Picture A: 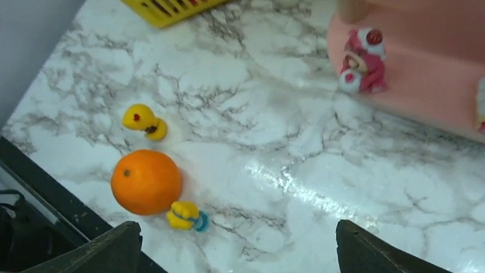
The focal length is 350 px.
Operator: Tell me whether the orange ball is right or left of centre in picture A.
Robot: left
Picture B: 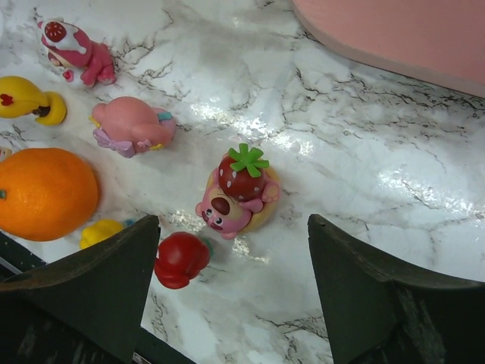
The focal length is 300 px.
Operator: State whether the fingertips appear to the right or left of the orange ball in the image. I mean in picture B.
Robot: right
